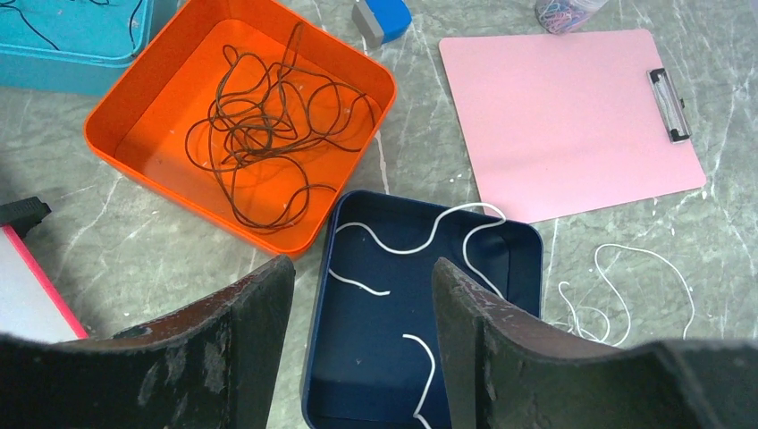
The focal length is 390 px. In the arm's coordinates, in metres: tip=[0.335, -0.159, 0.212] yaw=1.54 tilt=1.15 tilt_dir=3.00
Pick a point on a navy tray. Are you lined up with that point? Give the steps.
Navy tray: at (366, 365)
Where the gripper would land if lowered vertically: (322, 287)
Offset right in the image ≈ 0.046 m
Offset up in the image ≈ -0.063 m
Image right, in the arm's axes = (cos(yaw), sin(yaw)) = (cos(1.54), sin(1.54)) = (0.031, 1.000)
Image up, in the arm's axes = (-sin(yaw), cos(yaw)) = (-1.000, 0.031)
Move = offset right × image right + offset up × image up = 0.046 × (0.031, 1.000) + (-0.063) × (-1.000, 0.031) = (0.064, 0.044) m
Target = tip + move = (0.335, -0.159) + (0.064, 0.044) = (0.399, -0.115) m
Length of the move = √(0.064² + 0.044²) = 0.078 m
Lined up (within 0.02 m)? 0.078 ≥ 0.02, so no
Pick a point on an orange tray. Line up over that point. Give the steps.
Orange tray: at (156, 102)
Where the gripper would land if lowered vertically: (322, 287)
Offset right in the image ≈ -0.148 m
Offset up in the image ≈ 0.160 m
Image right, in the arm's axes = (cos(yaw), sin(yaw)) = (cos(1.54), sin(1.54)) = (0.031, 1.000)
Image up, in the arm's axes = (-sin(yaw), cos(yaw)) = (-1.000, 0.031)
Move = offset right × image right + offset up × image up = -0.148 × (0.031, 1.000) + 0.160 × (-1.000, 0.031) = (-0.165, -0.143) m
Target = tip + move = (0.335, -0.159) + (-0.165, -0.143) = (0.170, -0.302) m
Length of the move = √((-0.165)² + (-0.143)²) = 0.218 m
Lined up before the move (within 0.02 m)? 0.218 ≥ 0.02, so no
